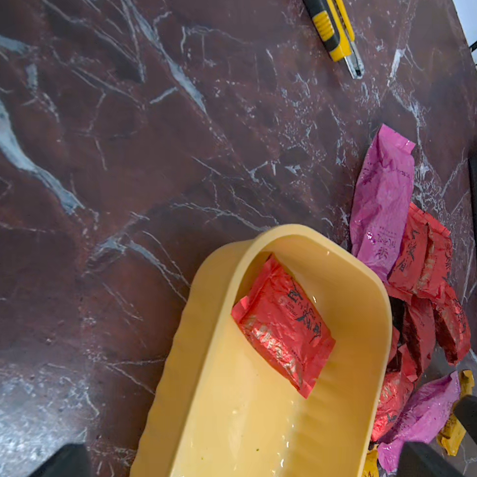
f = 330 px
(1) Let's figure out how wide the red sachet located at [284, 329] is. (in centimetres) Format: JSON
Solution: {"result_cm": 5.4}
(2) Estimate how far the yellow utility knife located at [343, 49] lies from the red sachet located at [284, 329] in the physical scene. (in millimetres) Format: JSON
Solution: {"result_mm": 226}
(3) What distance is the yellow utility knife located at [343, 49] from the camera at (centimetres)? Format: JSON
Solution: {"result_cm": 27.9}
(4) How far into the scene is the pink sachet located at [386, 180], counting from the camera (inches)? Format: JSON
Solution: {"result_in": 12.0}
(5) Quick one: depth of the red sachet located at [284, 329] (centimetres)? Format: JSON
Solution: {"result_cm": 23.4}
